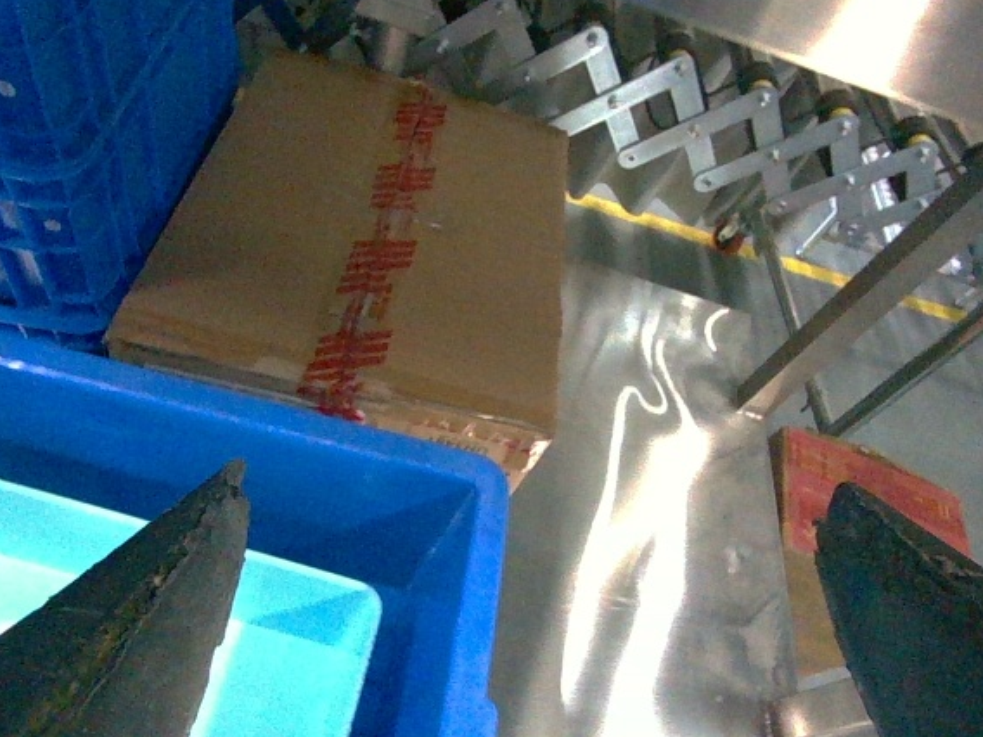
* **sideways alignment to the blue box located at (400, 514) (centimeters; count right as positive):** -5.2
